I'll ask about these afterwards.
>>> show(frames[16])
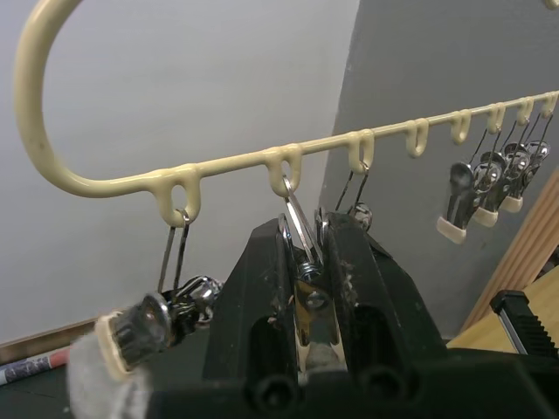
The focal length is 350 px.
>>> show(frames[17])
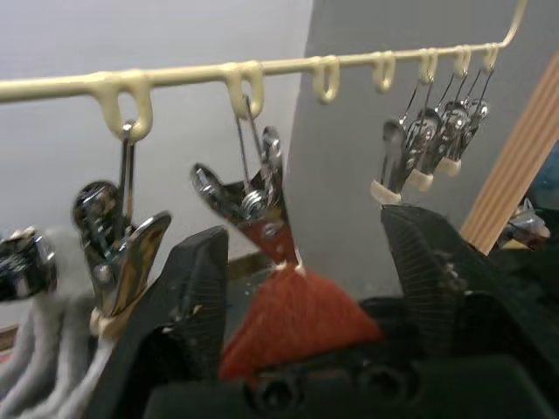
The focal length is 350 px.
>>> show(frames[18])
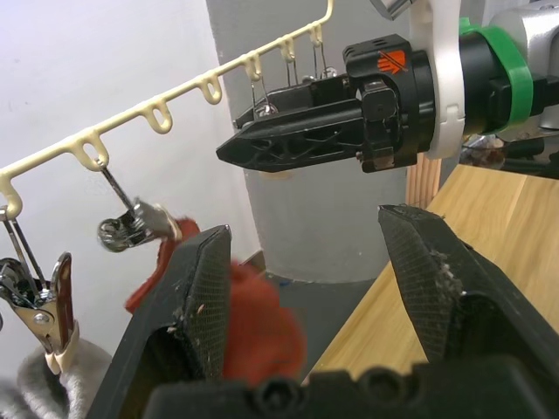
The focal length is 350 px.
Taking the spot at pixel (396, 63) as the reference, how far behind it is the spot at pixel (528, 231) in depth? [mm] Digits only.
272
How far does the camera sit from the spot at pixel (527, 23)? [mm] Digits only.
149
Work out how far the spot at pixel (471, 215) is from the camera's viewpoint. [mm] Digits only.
467
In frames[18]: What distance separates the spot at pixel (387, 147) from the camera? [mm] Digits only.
158
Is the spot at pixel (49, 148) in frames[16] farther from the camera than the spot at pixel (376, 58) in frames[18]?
Nope
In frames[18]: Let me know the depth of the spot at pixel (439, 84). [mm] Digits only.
150
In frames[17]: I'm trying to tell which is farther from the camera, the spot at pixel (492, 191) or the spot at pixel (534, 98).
spot at pixel (492, 191)
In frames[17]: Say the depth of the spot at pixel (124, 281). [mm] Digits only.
109
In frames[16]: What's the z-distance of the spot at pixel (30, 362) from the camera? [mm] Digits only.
832
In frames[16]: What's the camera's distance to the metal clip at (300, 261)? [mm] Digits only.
95
